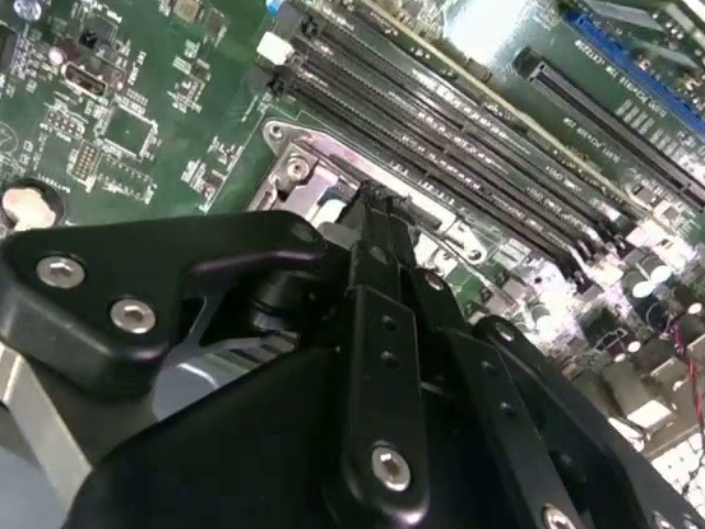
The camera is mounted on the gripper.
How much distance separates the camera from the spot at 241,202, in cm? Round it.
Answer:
~20 cm
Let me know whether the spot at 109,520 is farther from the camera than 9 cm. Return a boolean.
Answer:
False
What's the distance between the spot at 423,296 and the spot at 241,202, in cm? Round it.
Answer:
~10 cm
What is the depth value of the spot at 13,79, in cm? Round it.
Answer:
~17 cm
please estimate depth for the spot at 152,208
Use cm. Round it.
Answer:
~20 cm
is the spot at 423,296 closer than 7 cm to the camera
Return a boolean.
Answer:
False
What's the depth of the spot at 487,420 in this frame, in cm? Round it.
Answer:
~8 cm
